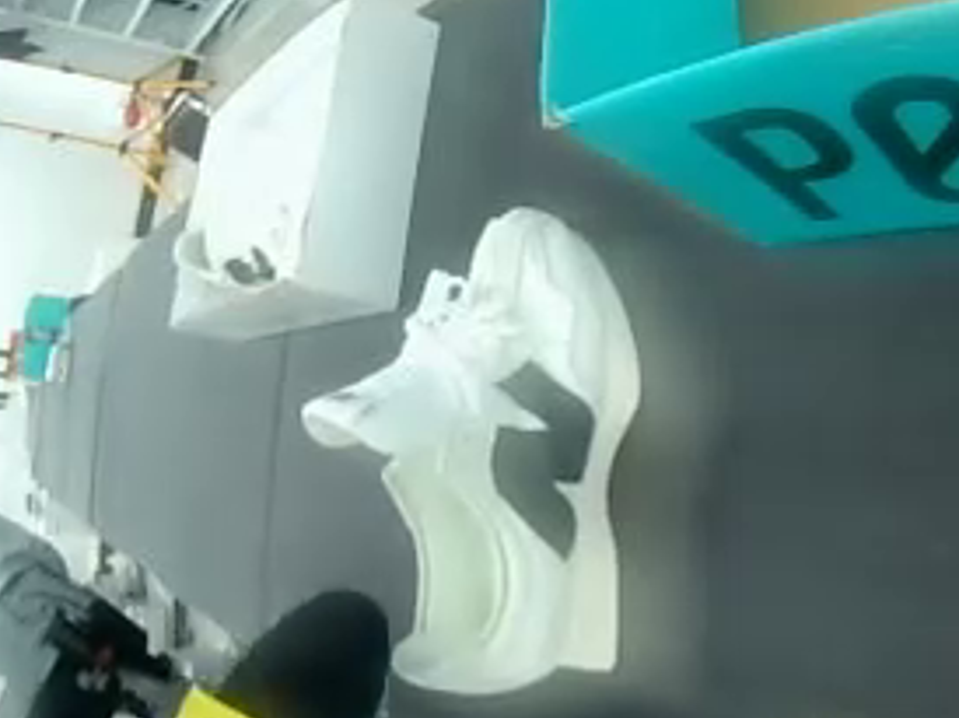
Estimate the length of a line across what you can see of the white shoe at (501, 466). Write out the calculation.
Actual size: about 23.7 cm
Endpoints: (432, 279), (576, 666)
Size in pixels = sqrt((576 - 432)^2 + (666 - 279)^2) = 413 px
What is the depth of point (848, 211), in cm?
29.3
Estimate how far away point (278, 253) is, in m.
0.680
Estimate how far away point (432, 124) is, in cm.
60.3
